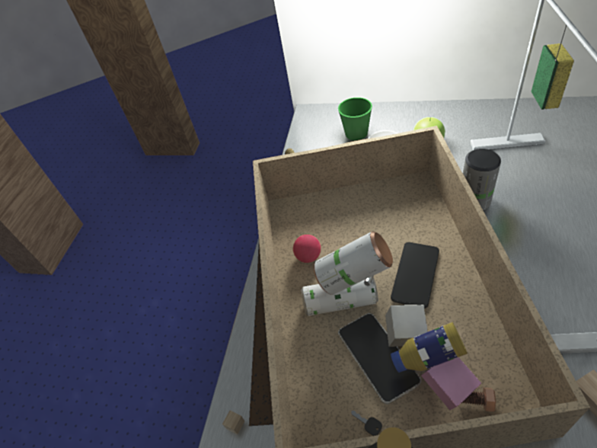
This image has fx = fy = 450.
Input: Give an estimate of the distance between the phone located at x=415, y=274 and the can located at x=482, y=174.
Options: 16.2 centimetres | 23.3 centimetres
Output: 23.3 centimetres
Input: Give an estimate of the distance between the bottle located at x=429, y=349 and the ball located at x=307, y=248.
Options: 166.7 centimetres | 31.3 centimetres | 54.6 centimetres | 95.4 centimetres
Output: 31.3 centimetres
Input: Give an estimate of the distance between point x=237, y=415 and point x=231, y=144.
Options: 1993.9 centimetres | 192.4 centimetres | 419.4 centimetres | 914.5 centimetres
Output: 192.4 centimetres
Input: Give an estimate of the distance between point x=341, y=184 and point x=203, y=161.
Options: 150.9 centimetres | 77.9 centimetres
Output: 150.9 centimetres
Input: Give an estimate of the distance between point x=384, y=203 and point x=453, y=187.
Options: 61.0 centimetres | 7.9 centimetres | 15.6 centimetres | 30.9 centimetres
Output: 15.6 centimetres
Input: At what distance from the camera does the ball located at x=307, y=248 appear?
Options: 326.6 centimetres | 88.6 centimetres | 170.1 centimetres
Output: 88.6 centimetres
